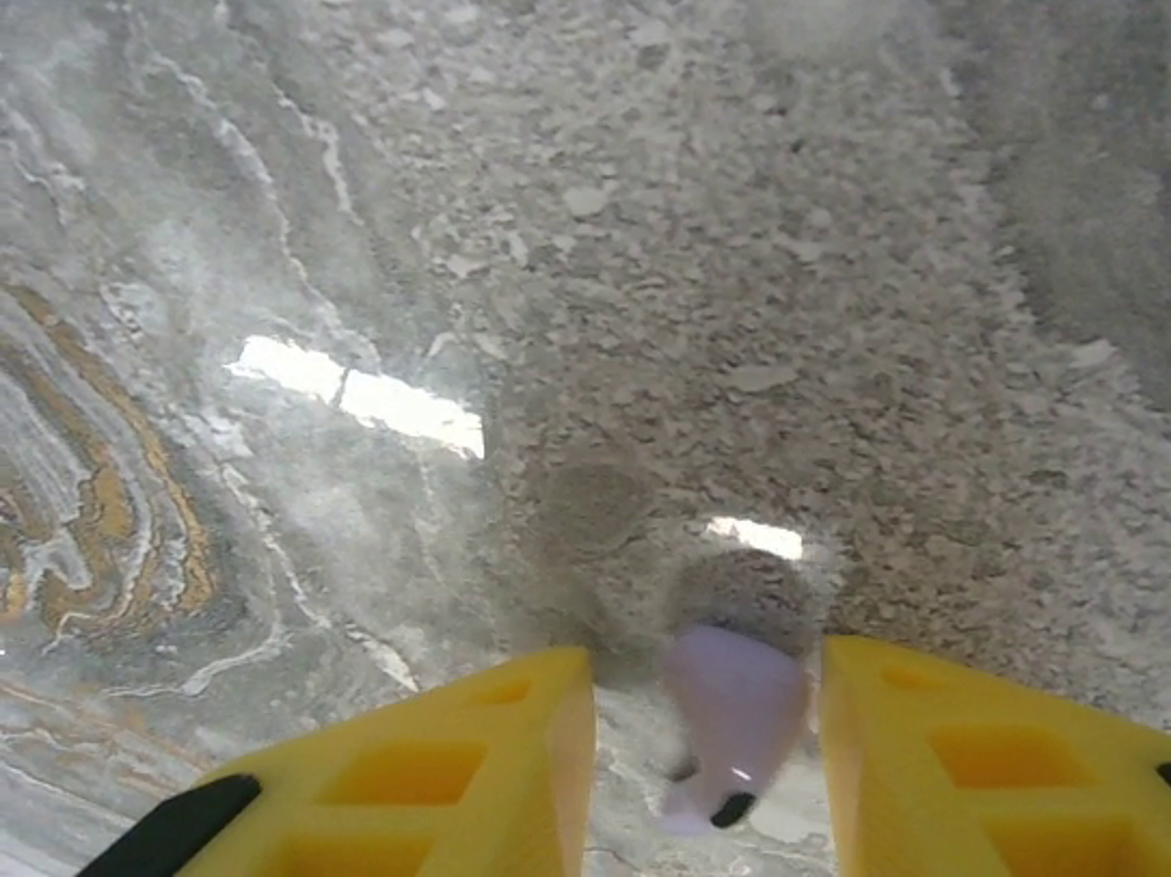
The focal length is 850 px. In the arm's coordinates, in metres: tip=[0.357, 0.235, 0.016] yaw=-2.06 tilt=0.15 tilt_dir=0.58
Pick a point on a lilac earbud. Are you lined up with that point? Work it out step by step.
Lilac earbud: pixel (742, 694)
Where the gripper would land: (703, 678)
Gap right in the image ~ 0.005 m
Gap up in the image ~ -0.001 m
Image right, in the arm's axes = (cos(yaw), sin(yaw)) = (cos(-2.06), sin(-2.06)) = (-0.470, -0.883)
Image up, in the arm's axes = (-sin(yaw), cos(yaw)) = (0.883, -0.470)
Move = gap right * image right + gap up * image up = 0.005 * (-0.470, -0.883) + (-0.001) * (0.883, -0.470) = (-0.003, -0.004) m
Target = tip + move = (0.357, 0.235) + (-0.003, -0.004) = (0.354, 0.231) m
Distance to move = sqrt((-0.003)**2 + (-0.004)**2) = 0.005 m
Lined up (within 0.02 m)? 0.005 < 0.02, so yes
